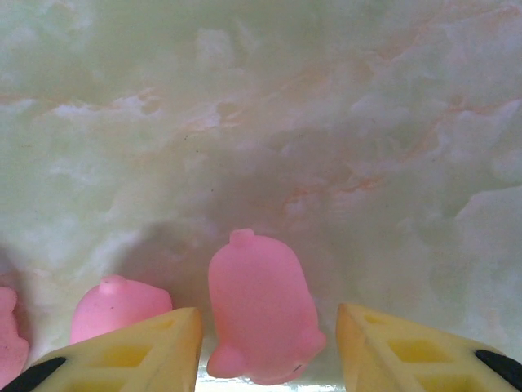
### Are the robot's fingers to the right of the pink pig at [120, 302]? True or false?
true

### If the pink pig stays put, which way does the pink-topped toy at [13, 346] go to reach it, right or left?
right

